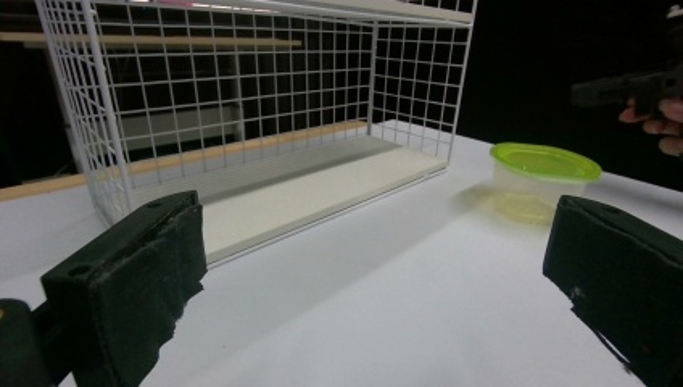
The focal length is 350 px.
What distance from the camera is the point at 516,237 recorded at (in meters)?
0.340

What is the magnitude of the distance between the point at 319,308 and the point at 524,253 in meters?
0.195

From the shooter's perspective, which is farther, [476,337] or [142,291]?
[476,337]

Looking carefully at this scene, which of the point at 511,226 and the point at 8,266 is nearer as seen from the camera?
the point at 8,266

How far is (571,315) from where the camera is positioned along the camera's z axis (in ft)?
0.810

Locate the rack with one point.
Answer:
[260,121]

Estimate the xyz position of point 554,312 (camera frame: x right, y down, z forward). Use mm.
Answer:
(152, 84, 248)

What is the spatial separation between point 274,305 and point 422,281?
11.4 centimetres

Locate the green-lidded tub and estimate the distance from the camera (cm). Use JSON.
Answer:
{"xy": [545, 171], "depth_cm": 34.3}

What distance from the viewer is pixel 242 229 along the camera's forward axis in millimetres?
302

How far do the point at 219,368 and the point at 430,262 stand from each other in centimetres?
18.1

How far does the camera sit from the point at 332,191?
0.383 m

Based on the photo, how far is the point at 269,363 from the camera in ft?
0.655

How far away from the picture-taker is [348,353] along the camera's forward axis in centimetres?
20.9

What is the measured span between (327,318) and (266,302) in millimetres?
45

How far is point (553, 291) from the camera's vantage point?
0.270m

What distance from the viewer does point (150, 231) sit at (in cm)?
7.2

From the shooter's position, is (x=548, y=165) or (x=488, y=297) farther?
(x=548, y=165)

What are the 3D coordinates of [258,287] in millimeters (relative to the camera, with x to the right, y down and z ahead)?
(-61, 69, 258)
